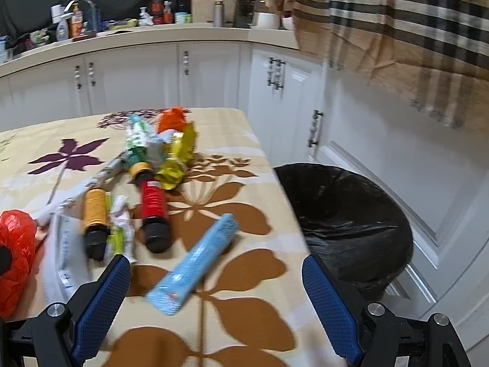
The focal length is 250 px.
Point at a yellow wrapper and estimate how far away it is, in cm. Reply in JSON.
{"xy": [171, 173], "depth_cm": 25.0}
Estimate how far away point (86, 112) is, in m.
1.070
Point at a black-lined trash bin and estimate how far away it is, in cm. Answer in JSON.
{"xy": [352, 224], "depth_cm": 42.7}
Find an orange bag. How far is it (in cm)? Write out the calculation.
Location: (174, 118)
Edge pixels: (160, 120), (185, 118)
Size in pixels = √((185 - 160)² + (120 - 118)²) = 25 px
Actual size ≈ 3.5 cm
Distance = focal length · actual size / size in pixels = 250 · 3.5 / 25 = 35.0 cm
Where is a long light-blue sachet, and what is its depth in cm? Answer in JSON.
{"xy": [171, 290], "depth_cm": 15.5}
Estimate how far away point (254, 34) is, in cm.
95.8
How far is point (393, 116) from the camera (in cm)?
41.4
